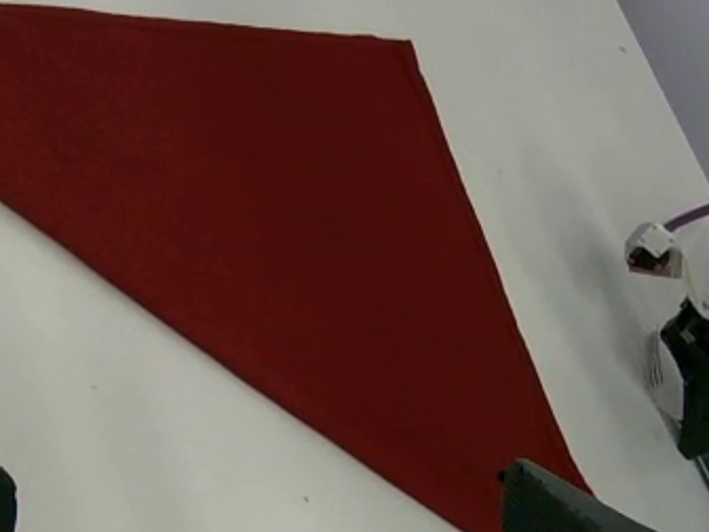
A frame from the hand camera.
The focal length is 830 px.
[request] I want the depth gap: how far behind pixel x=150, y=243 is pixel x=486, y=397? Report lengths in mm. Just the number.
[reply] 88
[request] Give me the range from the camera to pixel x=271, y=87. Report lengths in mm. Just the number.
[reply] 595
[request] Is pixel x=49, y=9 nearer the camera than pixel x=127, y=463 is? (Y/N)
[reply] N
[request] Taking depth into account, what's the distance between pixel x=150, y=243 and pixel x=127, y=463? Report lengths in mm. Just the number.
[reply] 133
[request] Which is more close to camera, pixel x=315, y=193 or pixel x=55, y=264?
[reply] pixel x=55, y=264
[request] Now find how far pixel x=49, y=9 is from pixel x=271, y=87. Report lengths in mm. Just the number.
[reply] 156
